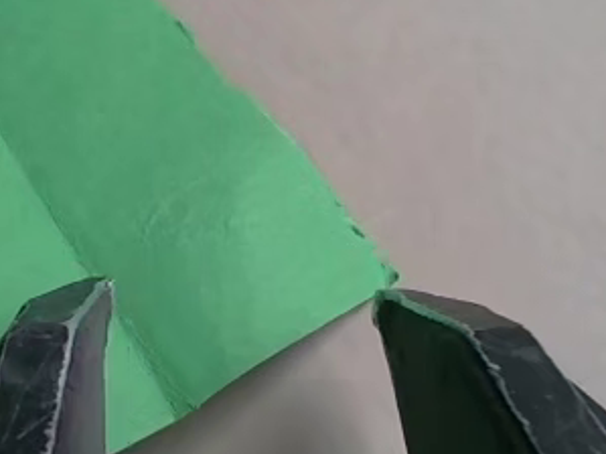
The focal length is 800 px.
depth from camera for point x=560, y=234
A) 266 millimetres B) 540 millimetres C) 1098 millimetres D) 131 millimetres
D
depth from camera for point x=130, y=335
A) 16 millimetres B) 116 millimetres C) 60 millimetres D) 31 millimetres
B
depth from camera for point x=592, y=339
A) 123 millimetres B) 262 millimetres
A
